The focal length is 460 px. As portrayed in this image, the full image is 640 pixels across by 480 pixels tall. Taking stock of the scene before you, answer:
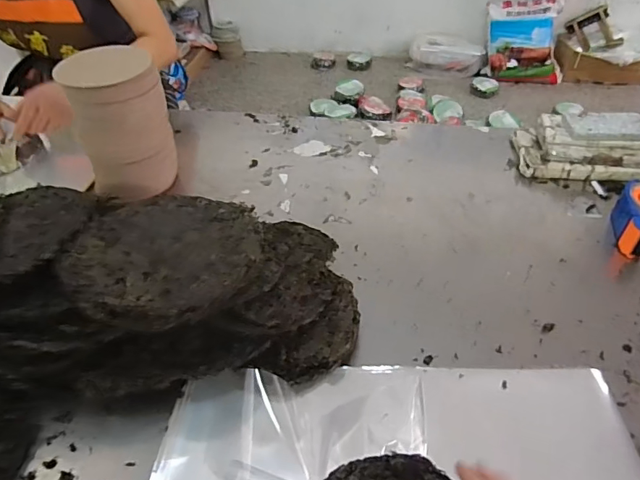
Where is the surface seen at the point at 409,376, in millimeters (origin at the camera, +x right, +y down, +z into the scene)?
(105, 158, 542)

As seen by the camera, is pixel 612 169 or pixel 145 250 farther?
pixel 612 169

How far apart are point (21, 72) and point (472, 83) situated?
2273 millimetres

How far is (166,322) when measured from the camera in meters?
0.494

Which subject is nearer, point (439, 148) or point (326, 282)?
point (326, 282)

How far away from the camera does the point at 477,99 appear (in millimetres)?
2688

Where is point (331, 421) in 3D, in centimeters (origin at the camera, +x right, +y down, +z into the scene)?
(1.4, 19.6, 51.7)

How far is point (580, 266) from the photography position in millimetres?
706

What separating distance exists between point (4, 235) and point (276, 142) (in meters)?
0.548

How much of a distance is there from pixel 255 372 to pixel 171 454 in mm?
134

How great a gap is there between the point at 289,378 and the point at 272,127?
644 millimetres

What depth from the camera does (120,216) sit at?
591mm

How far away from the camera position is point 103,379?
55.1cm

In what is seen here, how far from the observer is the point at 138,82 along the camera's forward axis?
743mm

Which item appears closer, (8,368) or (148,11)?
(8,368)

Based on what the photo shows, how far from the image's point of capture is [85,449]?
55.1cm

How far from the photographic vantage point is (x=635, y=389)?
0.553m

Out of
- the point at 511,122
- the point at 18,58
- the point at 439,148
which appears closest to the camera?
the point at 439,148

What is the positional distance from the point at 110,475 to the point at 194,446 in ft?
0.307

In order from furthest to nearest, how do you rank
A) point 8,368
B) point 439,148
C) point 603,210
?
1. point 439,148
2. point 603,210
3. point 8,368

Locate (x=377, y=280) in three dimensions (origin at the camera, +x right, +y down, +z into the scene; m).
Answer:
(0.089, 0.060, 0.704)

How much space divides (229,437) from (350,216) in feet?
1.364

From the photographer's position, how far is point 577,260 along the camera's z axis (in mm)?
714
